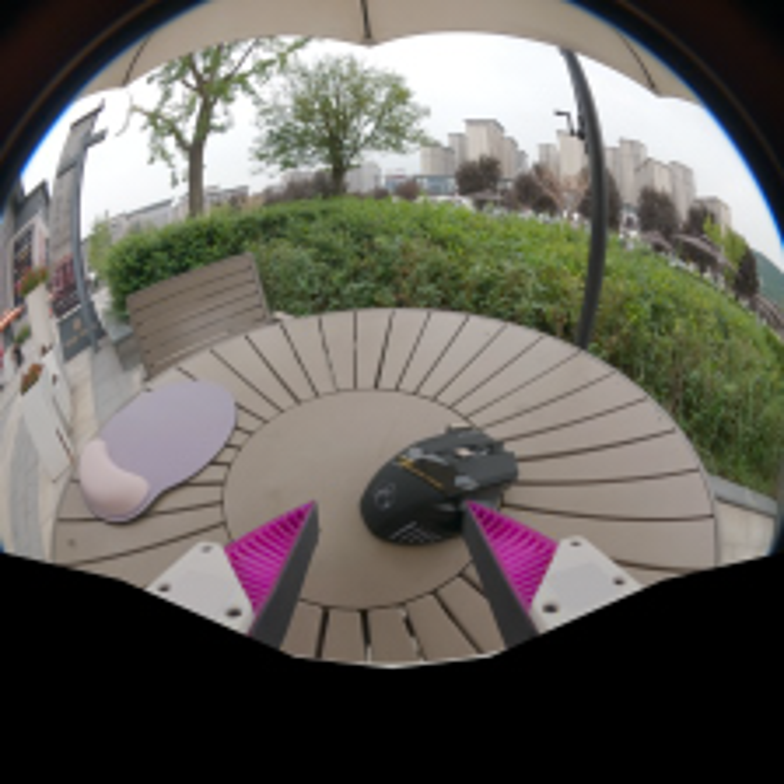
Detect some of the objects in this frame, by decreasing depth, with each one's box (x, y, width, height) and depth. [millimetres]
1. black metal pole: [560, 49, 49, 301], 560 mm
2. black computer mouse: [360, 427, 158, 119], 193 mm

